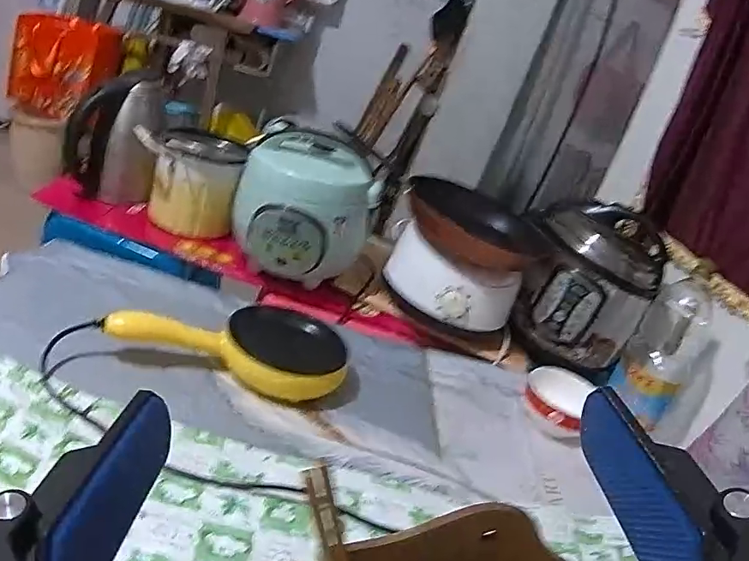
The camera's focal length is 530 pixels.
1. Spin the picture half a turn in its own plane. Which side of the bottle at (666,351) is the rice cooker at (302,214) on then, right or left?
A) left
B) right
B
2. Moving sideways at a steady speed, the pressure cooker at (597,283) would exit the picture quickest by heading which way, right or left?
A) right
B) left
A
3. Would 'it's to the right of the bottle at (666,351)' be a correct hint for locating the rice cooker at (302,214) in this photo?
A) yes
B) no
B
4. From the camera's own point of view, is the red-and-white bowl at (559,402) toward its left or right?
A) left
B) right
B
